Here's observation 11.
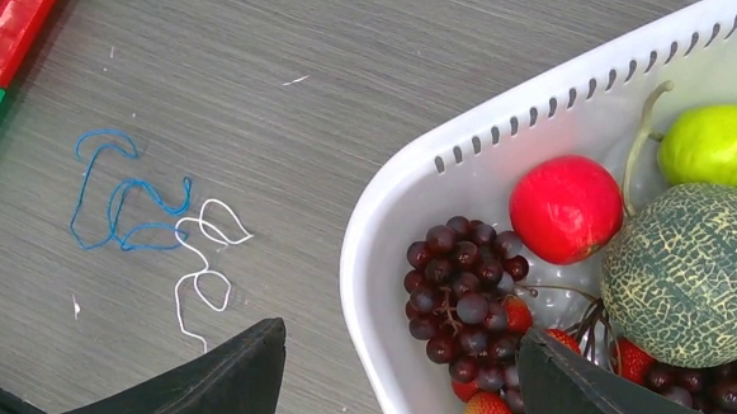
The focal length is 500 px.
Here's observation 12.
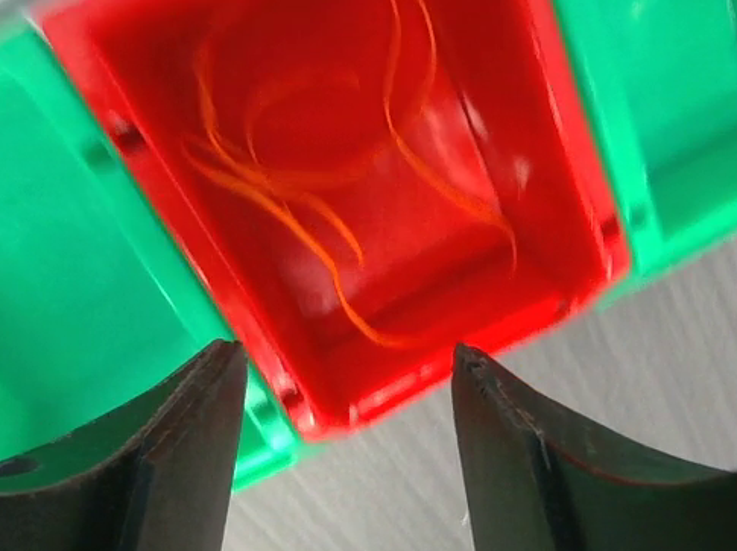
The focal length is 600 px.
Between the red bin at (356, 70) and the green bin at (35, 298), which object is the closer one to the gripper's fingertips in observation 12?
red bin

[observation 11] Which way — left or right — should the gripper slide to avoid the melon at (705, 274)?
left

